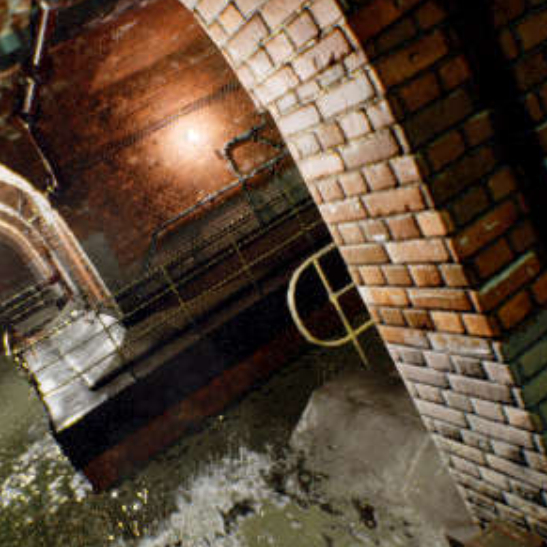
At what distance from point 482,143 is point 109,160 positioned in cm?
1014

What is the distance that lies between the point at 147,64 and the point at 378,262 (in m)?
10.4

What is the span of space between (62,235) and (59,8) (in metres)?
8.91

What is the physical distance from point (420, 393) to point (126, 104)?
10.1 meters

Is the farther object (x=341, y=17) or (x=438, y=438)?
(x=438, y=438)

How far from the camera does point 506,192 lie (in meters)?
2.00

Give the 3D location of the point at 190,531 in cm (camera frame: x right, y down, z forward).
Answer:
(-137, 424, 953)

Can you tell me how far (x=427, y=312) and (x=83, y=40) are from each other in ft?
27.2

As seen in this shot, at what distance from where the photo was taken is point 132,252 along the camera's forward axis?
37.4 feet

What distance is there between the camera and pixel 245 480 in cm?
995

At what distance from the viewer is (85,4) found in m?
6.32

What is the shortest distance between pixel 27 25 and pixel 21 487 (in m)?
21.4

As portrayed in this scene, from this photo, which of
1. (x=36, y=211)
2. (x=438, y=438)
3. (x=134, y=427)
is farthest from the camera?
(x=36, y=211)

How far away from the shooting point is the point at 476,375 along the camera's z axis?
86.0 inches

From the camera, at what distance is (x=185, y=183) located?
11.9 metres

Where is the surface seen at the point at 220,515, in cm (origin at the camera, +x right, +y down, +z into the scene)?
(-43, 196, 469)

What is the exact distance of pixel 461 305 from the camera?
2047mm

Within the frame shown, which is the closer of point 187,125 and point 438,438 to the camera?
point 438,438

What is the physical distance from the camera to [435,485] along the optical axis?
3.59m

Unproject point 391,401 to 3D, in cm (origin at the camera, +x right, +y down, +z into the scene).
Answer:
(84, 94, 443)

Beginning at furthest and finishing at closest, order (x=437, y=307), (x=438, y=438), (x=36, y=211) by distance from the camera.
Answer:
(x=36, y=211), (x=438, y=438), (x=437, y=307)

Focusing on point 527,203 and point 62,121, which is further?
point 62,121

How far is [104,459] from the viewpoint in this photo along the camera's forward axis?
893 cm
